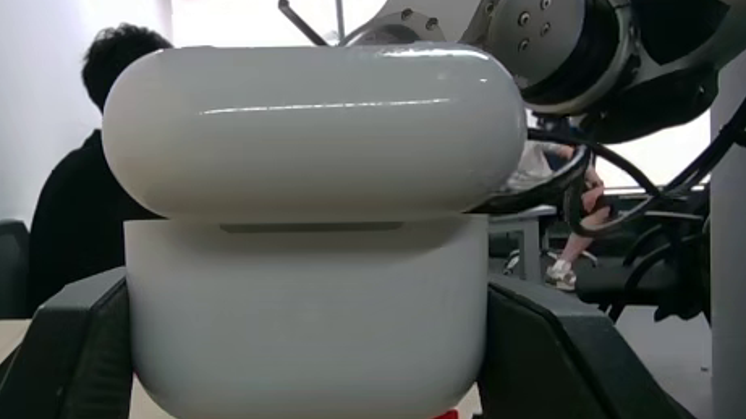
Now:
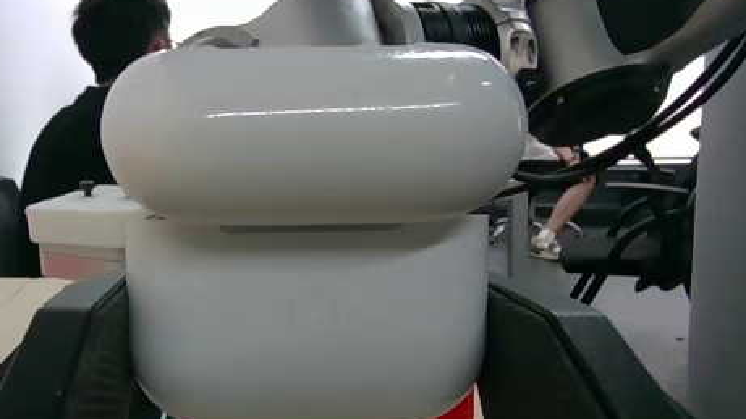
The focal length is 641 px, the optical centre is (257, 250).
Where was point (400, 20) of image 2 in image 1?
hidden
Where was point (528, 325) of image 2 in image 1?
on the gripper
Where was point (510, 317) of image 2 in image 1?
on the gripper
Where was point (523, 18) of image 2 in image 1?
moved
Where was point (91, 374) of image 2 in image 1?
on the gripper
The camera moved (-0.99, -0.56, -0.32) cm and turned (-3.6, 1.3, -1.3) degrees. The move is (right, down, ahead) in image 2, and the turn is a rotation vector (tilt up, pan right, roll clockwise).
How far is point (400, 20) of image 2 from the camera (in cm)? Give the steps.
In image 1: hidden, so can't triangulate
Estimated depth ≈ 30.7 cm
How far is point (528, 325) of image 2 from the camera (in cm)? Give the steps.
In image 1: it moves with the camera, so can't triangulate
Estimated depth ≈ 7.9 cm
